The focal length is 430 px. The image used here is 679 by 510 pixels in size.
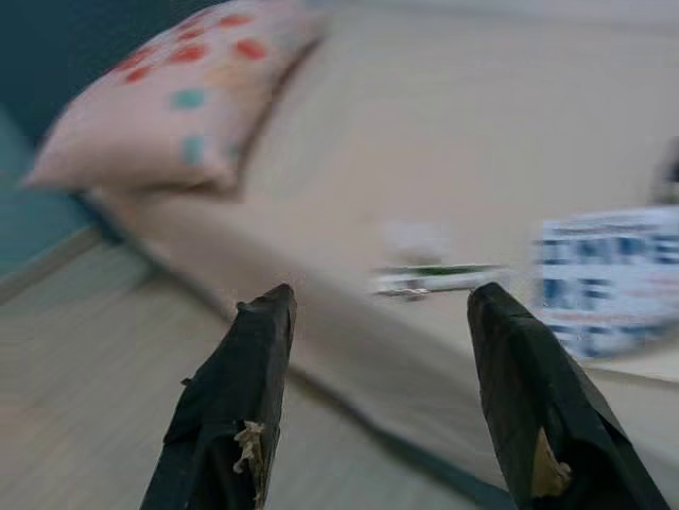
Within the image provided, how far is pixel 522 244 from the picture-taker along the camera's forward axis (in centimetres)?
48.3

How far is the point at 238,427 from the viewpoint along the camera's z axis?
0.206ft

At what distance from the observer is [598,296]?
0.399 metres

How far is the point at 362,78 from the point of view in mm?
882

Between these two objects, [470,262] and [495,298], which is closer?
[495,298]

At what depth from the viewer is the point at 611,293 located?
1.300 ft

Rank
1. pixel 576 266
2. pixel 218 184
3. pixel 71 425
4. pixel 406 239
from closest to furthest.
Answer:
1. pixel 576 266
2. pixel 406 239
3. pixel 218 184
4. pixel 71 425

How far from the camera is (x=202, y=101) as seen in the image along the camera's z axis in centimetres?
65.8

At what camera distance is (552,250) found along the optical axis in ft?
1.504

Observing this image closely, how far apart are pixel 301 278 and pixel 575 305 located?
0.309m

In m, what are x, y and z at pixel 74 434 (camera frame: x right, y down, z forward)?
(-0.563, 0.389, 0.913)

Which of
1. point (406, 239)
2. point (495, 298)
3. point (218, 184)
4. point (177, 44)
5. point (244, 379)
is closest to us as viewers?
point (244, 379)

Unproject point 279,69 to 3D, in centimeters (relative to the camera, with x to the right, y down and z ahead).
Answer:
(-11.4, -34.4, 81.8)

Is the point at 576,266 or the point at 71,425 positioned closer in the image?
the point at 576,266

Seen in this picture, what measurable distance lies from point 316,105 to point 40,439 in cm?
91.1

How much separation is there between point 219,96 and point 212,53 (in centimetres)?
10.8

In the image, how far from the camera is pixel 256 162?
0.736m

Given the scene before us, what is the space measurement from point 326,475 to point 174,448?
81.5cm

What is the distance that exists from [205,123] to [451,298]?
434 mm

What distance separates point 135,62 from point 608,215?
760mm

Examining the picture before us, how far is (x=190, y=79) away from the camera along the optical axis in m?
0.687

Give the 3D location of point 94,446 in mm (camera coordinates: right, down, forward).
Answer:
(-503, 403, 883)

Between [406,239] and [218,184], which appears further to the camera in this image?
[218,184]
